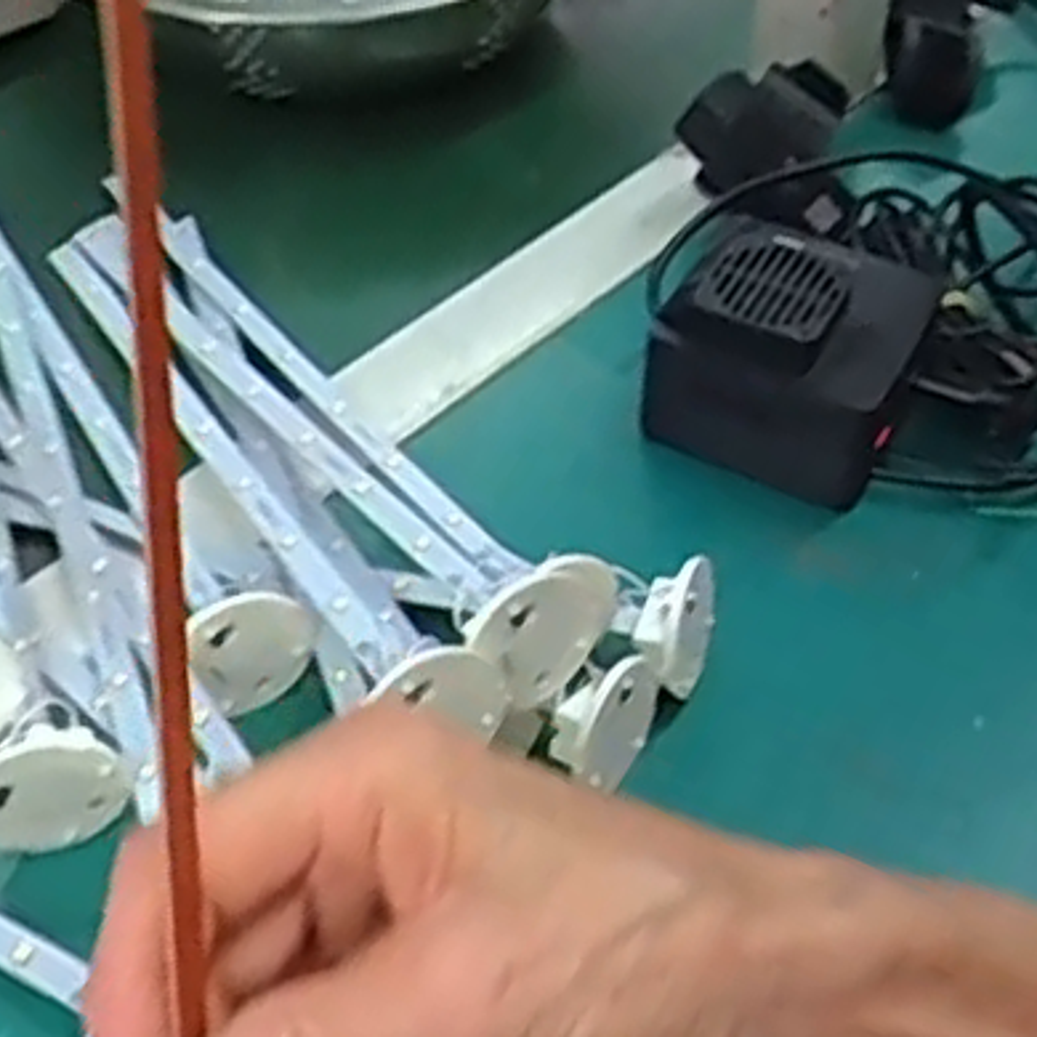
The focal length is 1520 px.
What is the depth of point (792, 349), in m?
0.454
